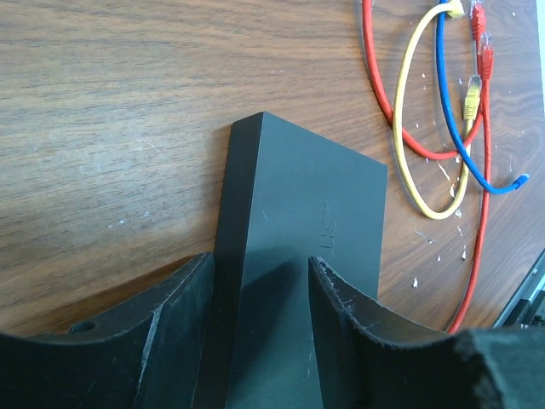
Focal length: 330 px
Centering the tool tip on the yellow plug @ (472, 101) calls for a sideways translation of 208 millimeters right.
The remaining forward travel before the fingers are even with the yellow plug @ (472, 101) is 221 millimeters.
